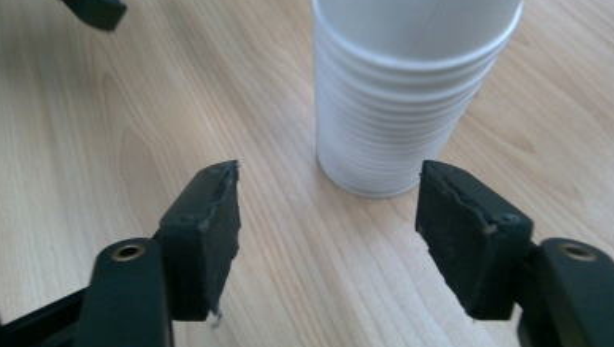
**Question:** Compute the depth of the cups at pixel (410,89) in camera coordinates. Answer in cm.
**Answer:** 12.1

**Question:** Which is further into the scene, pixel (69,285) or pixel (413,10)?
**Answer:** pixel (69,285)

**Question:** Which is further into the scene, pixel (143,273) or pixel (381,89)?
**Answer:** pixel (381,89)

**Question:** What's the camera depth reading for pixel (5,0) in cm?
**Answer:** 30.3

